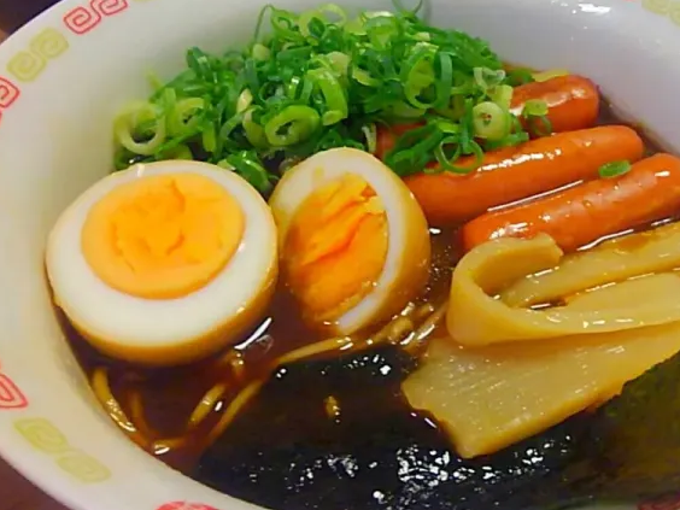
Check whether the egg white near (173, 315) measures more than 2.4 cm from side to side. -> yes
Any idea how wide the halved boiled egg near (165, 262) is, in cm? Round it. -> about 5 cm
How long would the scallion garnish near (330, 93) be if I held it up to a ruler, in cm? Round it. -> about 9 cm
